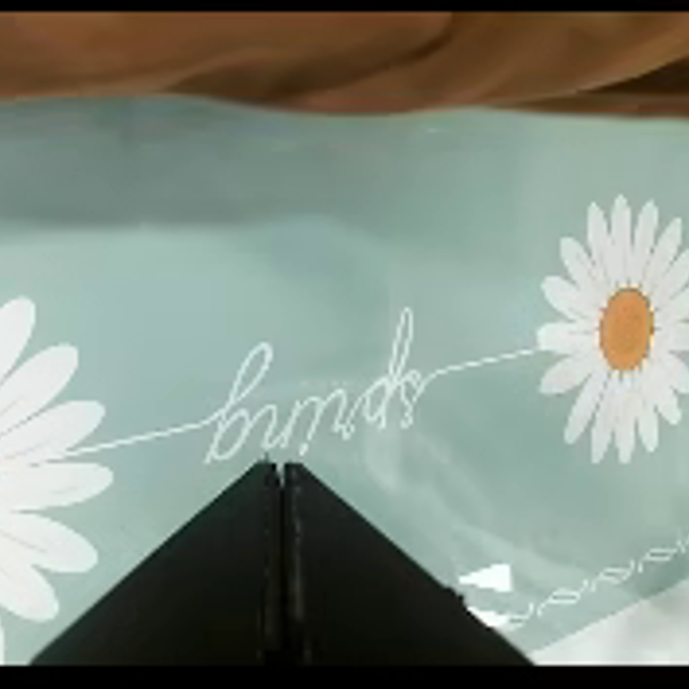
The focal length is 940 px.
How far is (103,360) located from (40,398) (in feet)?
0.07

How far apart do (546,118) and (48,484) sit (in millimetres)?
244

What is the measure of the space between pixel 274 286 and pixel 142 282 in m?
0.05

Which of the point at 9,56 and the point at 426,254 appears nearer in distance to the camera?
the point at 9,56

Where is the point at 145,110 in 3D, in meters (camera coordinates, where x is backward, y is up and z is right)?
(-0.282, 0.071, -0.060)

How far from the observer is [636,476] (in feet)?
1.43

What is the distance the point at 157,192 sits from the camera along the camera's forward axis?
286mm

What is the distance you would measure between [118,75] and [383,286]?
0.12 metres

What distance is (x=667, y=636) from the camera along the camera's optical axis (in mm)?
456

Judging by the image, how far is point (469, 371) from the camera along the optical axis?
1.209ft

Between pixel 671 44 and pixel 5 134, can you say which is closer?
pixel 5 134

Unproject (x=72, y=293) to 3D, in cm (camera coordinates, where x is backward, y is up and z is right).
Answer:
(-27.2, 1.5, -8.0)

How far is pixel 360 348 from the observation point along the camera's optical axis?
335mm

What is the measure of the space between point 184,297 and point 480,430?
0.14 meters

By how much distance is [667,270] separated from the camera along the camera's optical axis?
1.435 feet

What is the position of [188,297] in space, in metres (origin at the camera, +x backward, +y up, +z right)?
(-0.294, 0.015, -0.049)

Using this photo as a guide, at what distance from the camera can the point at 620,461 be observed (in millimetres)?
428

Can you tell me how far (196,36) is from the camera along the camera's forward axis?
287 mm

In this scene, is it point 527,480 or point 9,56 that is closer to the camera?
point 9,56

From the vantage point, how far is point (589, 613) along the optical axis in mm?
421

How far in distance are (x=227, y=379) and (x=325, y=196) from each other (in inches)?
2.84
